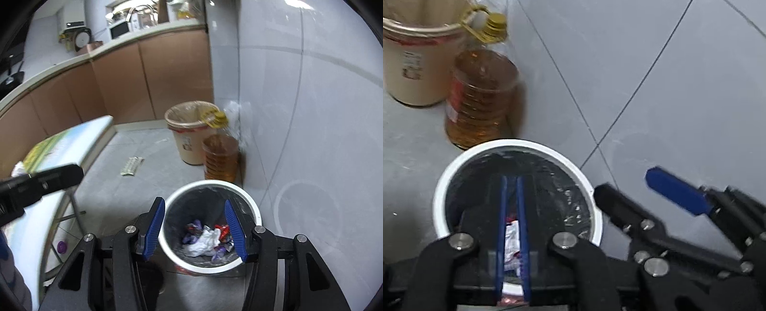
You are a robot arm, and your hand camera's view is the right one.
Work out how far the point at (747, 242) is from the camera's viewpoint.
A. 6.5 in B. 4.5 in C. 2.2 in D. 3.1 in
A.
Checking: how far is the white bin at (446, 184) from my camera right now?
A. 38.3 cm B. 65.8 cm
A.
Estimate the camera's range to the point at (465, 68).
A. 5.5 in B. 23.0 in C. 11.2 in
B.
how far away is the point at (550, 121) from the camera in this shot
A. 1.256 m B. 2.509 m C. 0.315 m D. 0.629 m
D.
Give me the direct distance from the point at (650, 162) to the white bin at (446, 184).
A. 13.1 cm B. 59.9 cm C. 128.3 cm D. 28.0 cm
D.
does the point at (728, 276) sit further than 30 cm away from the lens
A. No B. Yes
A.
